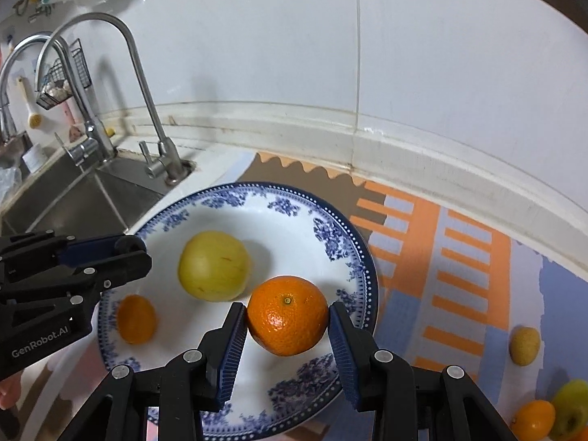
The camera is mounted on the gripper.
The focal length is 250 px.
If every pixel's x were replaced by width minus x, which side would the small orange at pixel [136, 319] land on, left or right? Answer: Right.
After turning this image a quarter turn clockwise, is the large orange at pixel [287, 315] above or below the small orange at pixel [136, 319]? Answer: Below.
